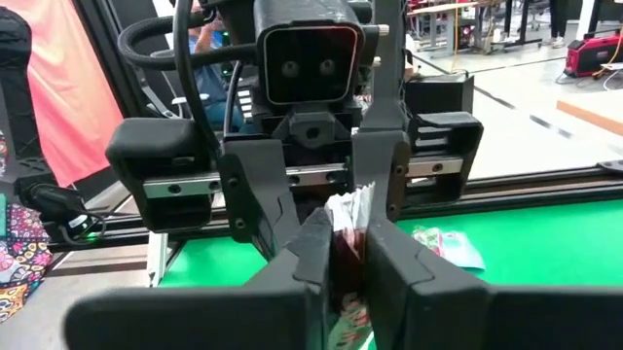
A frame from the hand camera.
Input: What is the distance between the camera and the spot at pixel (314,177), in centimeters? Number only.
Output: 16.6
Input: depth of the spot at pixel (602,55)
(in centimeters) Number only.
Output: 314.1
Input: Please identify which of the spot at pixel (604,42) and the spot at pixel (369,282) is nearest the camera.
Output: spot at pixel (369,282)
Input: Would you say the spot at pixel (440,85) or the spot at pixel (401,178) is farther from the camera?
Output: spot at pixel (440,85)
